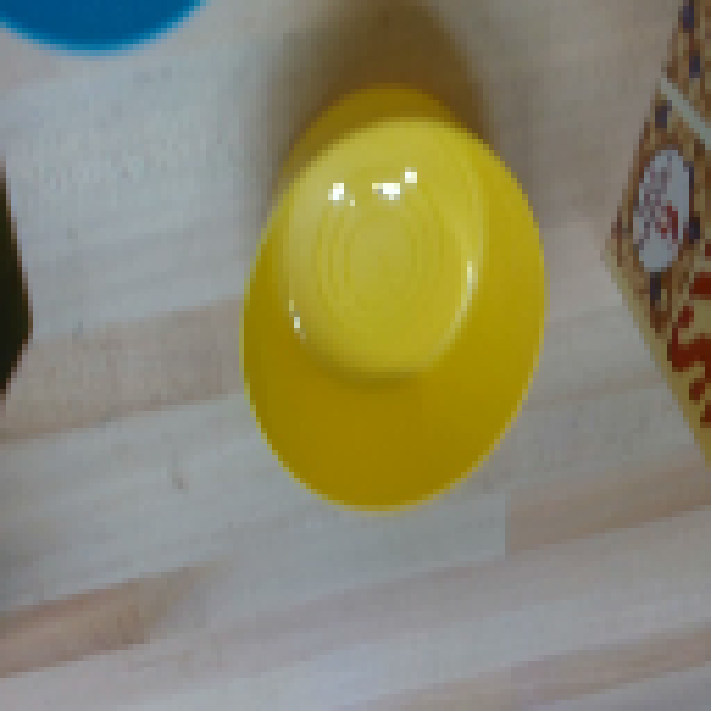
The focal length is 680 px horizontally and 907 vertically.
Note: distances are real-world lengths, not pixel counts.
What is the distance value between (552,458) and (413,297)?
0.110m

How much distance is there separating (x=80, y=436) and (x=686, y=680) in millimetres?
391

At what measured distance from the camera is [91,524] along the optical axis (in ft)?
1.098

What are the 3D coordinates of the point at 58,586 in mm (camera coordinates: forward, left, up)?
(349, 150, -88)

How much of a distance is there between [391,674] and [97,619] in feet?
0.556

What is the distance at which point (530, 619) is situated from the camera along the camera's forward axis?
1.335ft

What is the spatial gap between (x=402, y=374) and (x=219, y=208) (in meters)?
0.098

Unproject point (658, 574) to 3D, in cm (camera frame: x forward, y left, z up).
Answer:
(40.4, -17.6, -9.7)

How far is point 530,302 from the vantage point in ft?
0.899

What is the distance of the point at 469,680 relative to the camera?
424mm

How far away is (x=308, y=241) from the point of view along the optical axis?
11.13 inches

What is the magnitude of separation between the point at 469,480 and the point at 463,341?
0.238 feet

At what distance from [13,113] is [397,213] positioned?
0.146m

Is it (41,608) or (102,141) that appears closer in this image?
(102,141)

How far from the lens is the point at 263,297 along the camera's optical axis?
27.1 centimetres

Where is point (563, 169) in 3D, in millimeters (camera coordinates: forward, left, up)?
(286, -86, 57)

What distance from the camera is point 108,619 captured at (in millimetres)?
363

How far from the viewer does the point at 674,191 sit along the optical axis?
26.6 cm

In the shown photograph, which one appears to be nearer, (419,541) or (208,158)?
(208,158)

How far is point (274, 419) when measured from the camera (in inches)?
10.65
